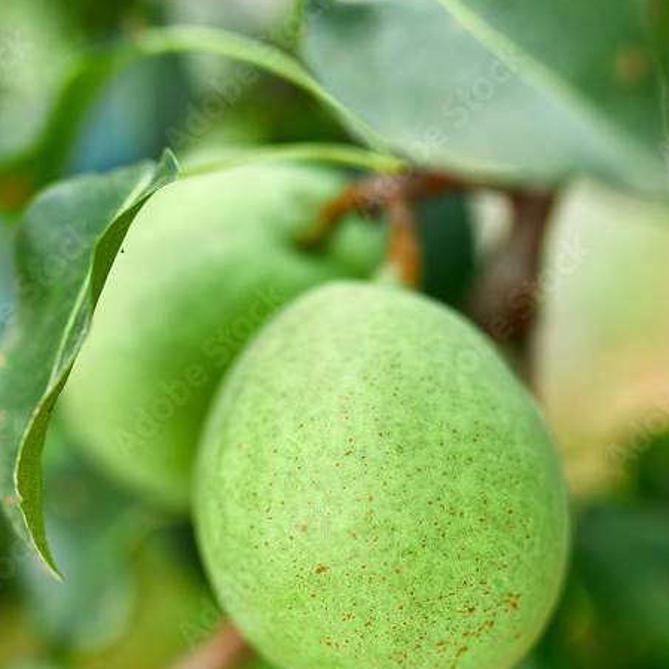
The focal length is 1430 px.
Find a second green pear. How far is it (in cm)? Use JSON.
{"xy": [198, 309], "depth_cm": 25.3}
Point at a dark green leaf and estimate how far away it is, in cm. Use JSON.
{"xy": [51, 327], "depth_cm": 20.3}
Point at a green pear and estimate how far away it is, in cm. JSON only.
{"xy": [381, 494], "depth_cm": 20.1}
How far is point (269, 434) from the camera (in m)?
0.209
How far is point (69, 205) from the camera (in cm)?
21.1
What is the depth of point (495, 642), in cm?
20.7
